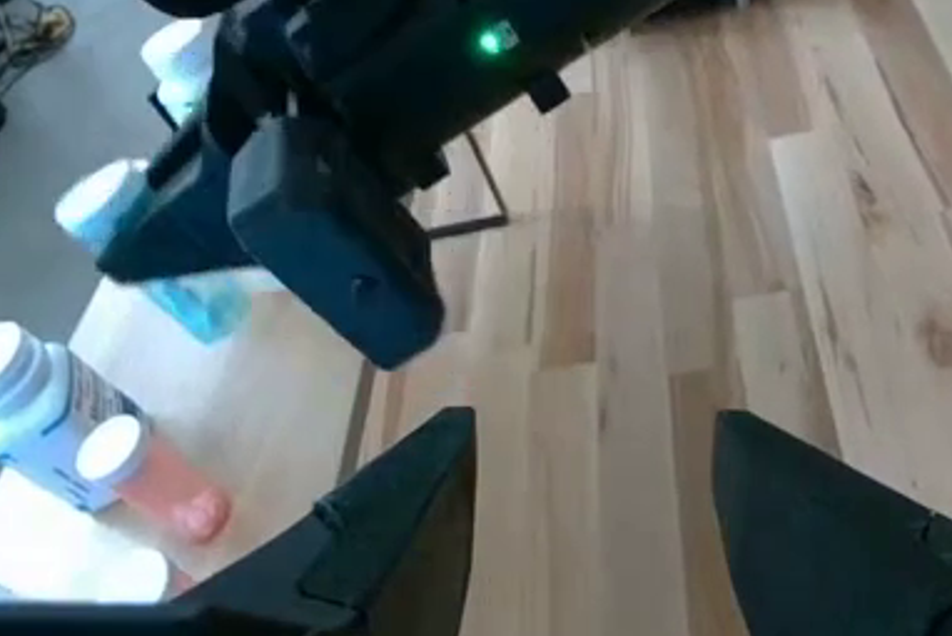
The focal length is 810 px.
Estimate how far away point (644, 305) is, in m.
0.531
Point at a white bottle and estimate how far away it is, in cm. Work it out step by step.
Pixel: (18, 387)
Opposite edges: (8, 464), (73, 355)
Size in pixels = sqrt((73 - 8)**2 + (464 - 355)**2) = 127 px
Actual size ~ 4.9 cm
Distance = focal length * actual size / size in pixels = 810 * 4.9 / 127 = 31.3 cm
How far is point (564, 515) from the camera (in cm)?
45.3
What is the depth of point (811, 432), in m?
0.438
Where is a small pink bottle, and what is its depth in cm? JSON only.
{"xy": [128, 460], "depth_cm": 29.0}
